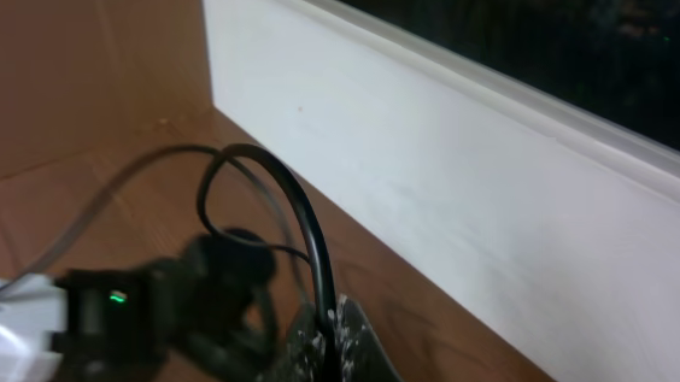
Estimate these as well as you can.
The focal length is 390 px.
depth to the spot at (468, 90) (cm): 53.1
viewer distance to the spot at (621, 215) (cm): 46.2
measured depth of the spot at (392, 158) (cm): 67.5
farthest of the spot at (388, 125) and the spot at (341, 234): spot at (341, 234)
